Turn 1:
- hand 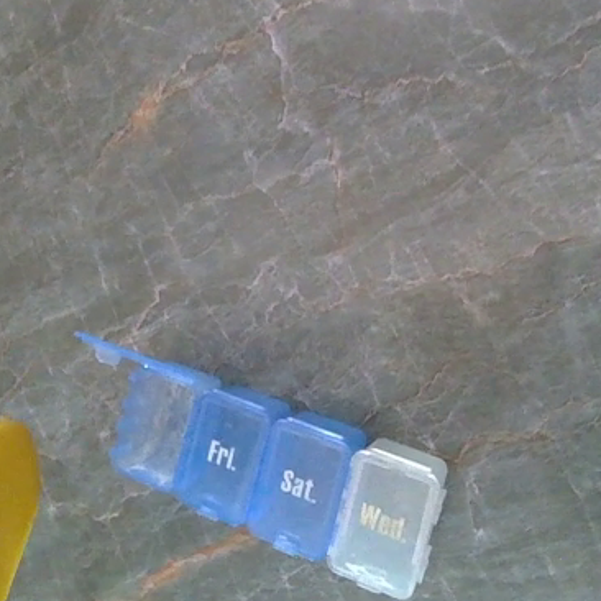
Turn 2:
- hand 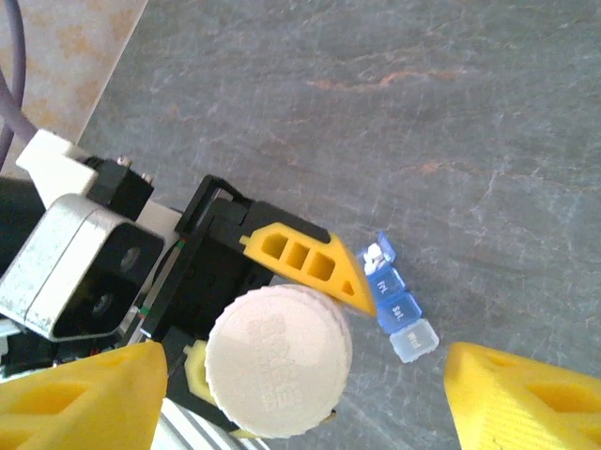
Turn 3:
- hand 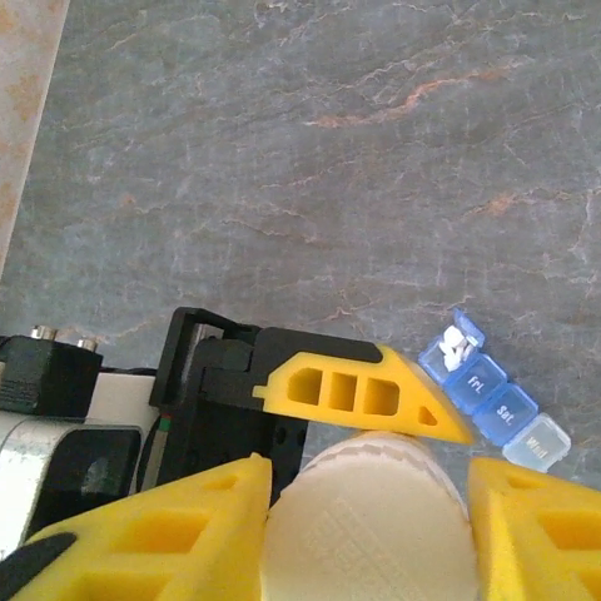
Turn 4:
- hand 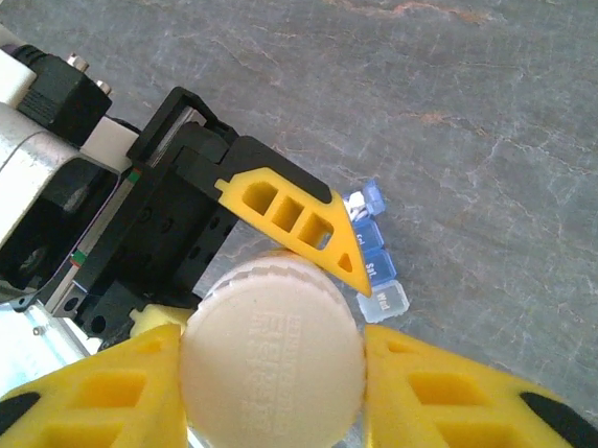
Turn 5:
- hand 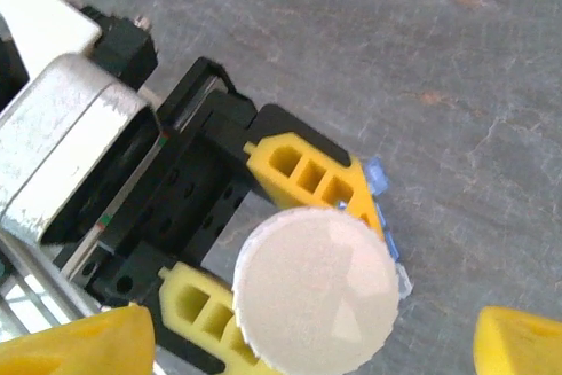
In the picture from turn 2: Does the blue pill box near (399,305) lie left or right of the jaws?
right
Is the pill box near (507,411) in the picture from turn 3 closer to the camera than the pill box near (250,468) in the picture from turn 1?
no
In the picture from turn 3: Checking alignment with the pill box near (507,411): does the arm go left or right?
right
